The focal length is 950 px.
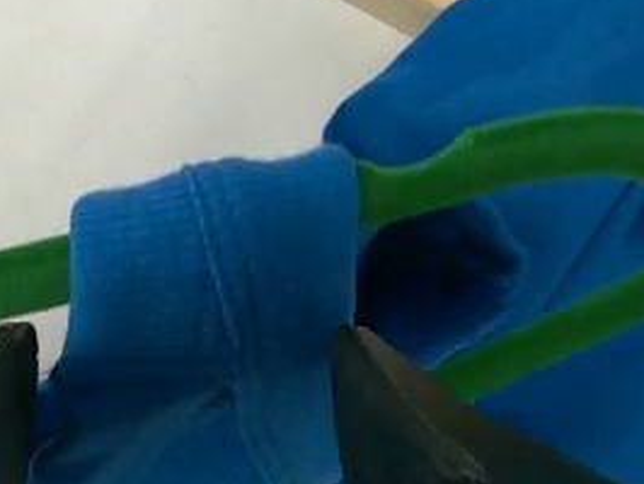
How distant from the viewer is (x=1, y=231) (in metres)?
0.466

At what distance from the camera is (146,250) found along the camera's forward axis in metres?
0.142

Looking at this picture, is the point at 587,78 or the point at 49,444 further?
the point at 587,78

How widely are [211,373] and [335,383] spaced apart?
0.80 inches

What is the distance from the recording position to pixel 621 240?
0.352m

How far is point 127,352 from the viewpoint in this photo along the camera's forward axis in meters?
0.146

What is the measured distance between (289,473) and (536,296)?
19.6 centimetres

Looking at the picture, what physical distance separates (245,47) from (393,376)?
358 millimetres

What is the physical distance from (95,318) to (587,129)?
0.272 ft

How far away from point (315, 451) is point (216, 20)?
33.2cm

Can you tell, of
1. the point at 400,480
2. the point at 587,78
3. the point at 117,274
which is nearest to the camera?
the point at 400,480

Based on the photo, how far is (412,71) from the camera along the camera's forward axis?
0.386 m

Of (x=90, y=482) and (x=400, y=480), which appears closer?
(x=400, y=480)

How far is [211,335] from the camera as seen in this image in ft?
0.487

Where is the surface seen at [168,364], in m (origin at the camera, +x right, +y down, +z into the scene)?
(-0.024, 0.019, 0.149)

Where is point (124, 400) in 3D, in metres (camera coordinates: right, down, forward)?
(-0.032, 0.025, 0.150)

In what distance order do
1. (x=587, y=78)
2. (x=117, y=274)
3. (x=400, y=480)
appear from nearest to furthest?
(x=400, y=480)
(x=117, y=274)
(x=587, y=78)

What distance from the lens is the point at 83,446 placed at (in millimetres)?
151

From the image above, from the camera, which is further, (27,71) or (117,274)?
(27,71)

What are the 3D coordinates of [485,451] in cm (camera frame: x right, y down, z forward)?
(1.6, 2.1, 9.6)

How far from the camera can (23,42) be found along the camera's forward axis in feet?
1.618

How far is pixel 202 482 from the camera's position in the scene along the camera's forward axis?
0.168m

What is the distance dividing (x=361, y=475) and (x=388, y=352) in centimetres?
1.7
